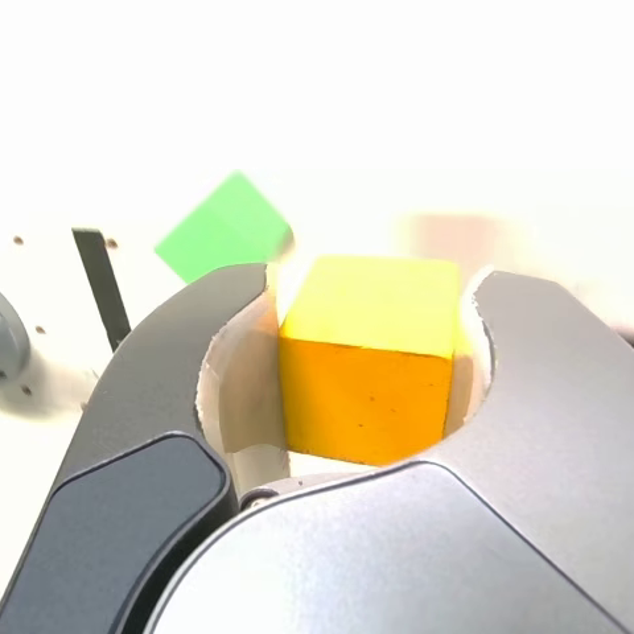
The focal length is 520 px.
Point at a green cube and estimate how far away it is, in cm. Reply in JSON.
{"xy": [234, 227], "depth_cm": 21.6}
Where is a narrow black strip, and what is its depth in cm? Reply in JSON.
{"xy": [90, 243], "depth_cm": 28.9}
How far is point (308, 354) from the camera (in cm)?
10.9
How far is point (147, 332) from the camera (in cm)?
9.5
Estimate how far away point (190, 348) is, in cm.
8.9
